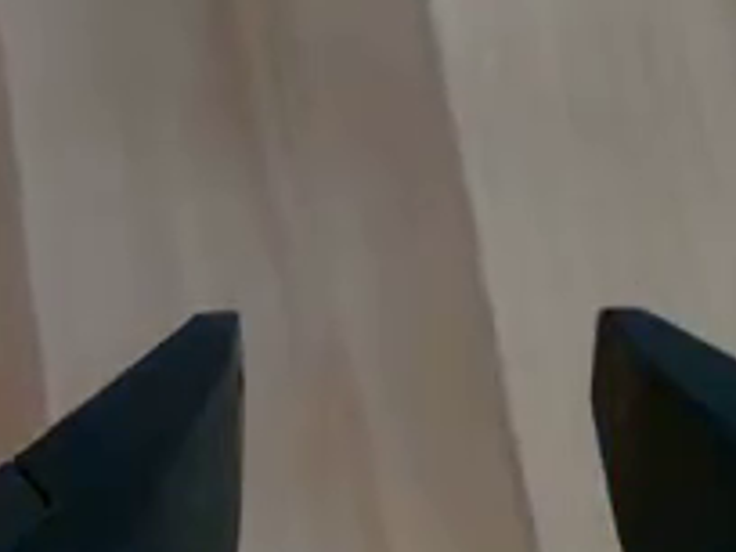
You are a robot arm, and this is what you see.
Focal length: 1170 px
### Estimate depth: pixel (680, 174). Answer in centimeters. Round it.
19 cm

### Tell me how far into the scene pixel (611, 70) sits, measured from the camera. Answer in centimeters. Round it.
19 cm

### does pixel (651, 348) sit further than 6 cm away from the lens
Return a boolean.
True

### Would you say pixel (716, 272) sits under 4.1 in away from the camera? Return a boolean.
False

